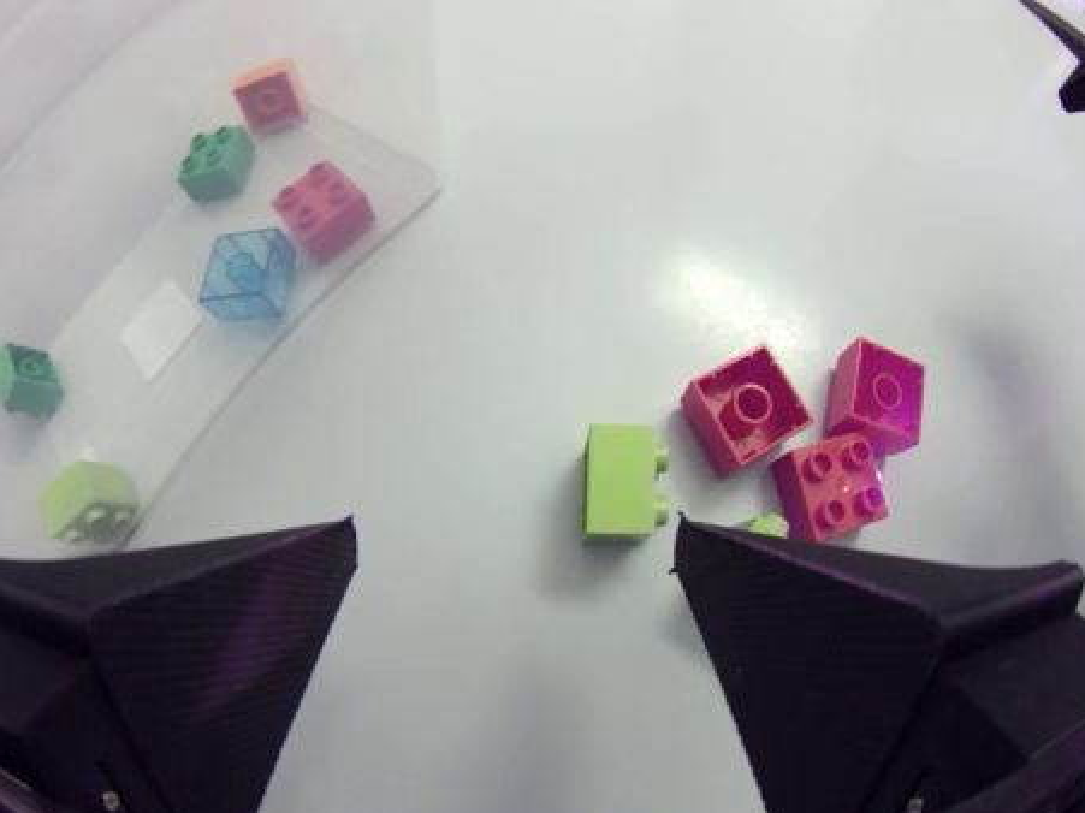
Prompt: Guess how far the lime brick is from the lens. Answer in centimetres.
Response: It's about 14.8 cm away.

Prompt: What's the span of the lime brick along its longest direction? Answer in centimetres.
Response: It measures roughly 3.3 cm.

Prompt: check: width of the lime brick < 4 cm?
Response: Yes.

